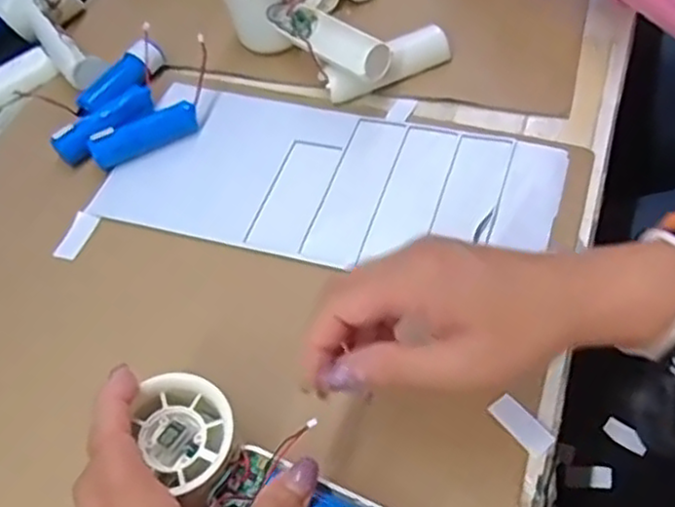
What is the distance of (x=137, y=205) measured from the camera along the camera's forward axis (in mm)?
477

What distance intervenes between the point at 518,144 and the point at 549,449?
0.678 ft

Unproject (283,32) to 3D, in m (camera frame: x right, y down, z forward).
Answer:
(-0.038, -0.159, 0.518)

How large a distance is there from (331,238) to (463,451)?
0.508 ft

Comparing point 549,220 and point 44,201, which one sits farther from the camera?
point 44,201

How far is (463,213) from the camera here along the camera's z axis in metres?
0.43

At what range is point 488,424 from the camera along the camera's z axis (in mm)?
361

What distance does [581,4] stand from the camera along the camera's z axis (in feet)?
1.79

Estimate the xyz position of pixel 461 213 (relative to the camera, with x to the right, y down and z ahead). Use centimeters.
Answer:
(7.7, -2.5, 43.4)

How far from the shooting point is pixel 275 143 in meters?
0.50

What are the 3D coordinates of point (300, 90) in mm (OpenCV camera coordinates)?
(-26, -120, 528)

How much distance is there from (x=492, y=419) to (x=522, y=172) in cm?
16.9

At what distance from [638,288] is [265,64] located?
1.173 ft

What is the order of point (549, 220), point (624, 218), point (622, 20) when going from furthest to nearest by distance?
point (624, 218), point (622, 20), point (549, 220)

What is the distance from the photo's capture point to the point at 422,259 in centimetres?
29.5

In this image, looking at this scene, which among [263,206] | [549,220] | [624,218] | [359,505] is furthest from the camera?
[624,218]

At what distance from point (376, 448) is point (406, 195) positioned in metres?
0.16

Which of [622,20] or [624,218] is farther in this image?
[624,218]

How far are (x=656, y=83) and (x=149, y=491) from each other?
2.211 ft

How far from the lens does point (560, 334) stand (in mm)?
287

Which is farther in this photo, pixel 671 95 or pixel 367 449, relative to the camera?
pixel 671 95

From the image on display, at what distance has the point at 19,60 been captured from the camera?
1.864ft

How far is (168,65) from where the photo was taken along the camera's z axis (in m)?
0.56
